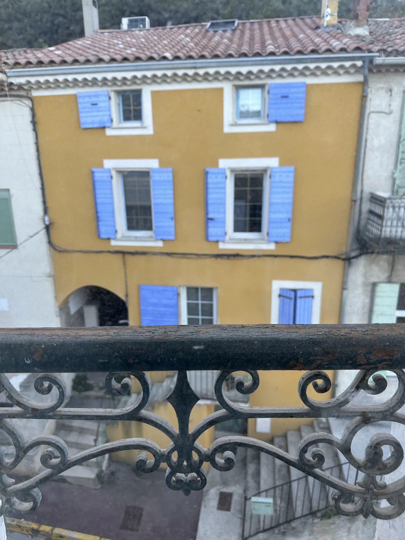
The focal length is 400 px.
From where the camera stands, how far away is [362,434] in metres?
6.00

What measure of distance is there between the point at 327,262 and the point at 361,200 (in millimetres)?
1117

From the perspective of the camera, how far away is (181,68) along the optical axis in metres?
6.05

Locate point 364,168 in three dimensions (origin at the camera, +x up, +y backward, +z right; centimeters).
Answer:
(160, -629, 254)

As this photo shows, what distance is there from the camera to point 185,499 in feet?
22.9

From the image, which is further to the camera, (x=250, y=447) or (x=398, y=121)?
(x=398, y=121)

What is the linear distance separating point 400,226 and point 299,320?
87.4 inches

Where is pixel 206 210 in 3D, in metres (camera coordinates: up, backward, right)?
(1.00, -6.77, 0.06)

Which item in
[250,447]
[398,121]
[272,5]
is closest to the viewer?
[250,447]

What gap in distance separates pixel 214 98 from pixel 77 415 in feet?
20.5

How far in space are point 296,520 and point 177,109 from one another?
6.46m

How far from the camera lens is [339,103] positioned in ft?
19.8

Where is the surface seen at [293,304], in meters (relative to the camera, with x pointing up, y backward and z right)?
(-0.60, -6.84, 1.56)

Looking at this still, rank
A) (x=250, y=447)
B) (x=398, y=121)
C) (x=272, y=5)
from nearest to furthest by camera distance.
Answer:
(x=250, y=447), (x=398, y=121), (x=272, y=5)

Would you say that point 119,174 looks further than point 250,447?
Yes

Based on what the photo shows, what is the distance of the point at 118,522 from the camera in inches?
251

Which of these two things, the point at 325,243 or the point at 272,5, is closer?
the point at 325,243

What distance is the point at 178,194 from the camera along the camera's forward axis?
6.84 meters

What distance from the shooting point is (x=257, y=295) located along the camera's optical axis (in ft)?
23.3

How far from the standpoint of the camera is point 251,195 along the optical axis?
6820 millimetres

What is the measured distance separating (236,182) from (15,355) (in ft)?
20.7

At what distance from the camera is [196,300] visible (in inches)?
295

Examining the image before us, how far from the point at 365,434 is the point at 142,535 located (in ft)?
12.3
